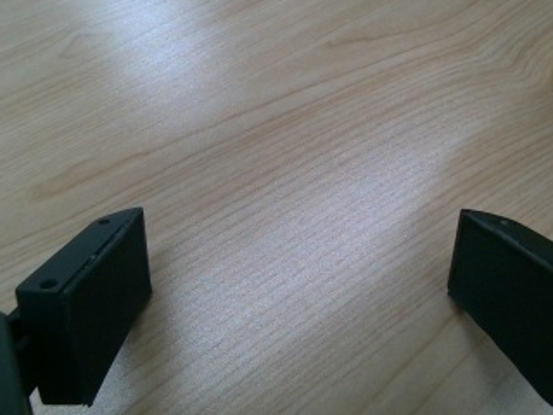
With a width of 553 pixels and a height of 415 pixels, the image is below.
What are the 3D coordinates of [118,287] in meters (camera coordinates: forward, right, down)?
(0.074, -0.032, 0.016)

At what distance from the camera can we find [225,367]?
93 millimetres

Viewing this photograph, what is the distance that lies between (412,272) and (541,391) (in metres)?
0.042

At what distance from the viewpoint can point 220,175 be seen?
0.389 feet

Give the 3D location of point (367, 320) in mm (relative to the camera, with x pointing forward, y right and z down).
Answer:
(99, 24, 30)

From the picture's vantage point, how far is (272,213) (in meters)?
0.113

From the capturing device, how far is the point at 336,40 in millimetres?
149

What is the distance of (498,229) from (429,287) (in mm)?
31

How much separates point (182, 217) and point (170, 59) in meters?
0.068

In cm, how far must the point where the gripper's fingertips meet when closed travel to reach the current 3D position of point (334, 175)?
2.2

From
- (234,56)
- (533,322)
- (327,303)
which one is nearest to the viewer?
(533,322)

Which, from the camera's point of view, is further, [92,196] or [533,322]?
[92,196]

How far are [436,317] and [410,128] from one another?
0.207ft

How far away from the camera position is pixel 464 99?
0.136m

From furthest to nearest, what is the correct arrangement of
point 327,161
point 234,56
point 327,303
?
point 234,56
point 327,161
point 327,303

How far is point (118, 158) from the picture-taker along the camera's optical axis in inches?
4.75

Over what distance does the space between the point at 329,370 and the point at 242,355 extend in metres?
0.022

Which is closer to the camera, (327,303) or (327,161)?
(327,303)

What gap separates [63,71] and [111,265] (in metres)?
0.104

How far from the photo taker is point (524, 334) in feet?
0.231

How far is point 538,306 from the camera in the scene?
0.221 feet

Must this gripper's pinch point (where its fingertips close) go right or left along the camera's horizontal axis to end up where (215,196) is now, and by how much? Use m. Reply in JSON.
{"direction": "left", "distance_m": 0.025}

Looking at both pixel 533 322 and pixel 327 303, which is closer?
pixel 533 322

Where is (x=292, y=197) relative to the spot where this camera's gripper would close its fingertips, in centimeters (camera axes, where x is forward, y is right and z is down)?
(0.2, -0.1, -1.0)

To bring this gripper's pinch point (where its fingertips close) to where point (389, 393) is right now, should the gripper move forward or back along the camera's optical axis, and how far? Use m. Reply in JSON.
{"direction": "back", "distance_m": 0.023}

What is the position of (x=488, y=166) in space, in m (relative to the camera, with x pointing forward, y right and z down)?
(0.122, 0.068, -0.013)

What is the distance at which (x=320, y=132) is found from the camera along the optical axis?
0.127 m
